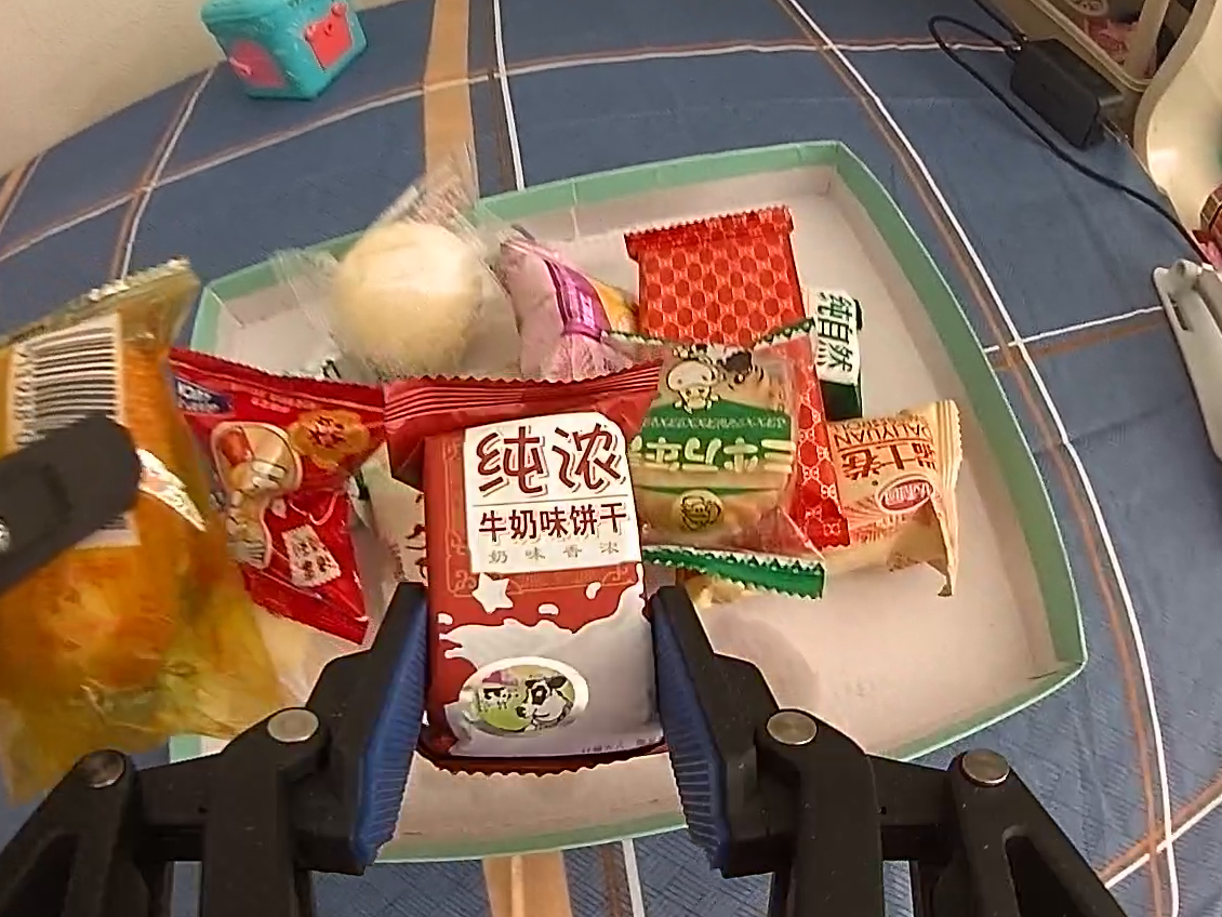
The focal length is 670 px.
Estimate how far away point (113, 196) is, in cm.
37.9
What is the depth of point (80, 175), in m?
0.412
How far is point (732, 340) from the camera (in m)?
0.199
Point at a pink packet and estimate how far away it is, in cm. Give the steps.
Location: (555, 314)
Edge pixels: (514, 314), (601, 294)
Size in pixels = √((601 - 514)² + (314 - 294)²) = 89 px
True size ≈ 2.9 cm
Depth = focal length × true size / size in pixels = 670 × 2.9 / 89 = 21.8 cm
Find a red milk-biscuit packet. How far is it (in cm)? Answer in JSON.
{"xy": [539, 541], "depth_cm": 11.3}
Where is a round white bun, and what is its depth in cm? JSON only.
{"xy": [409, 297], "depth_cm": 22.3}
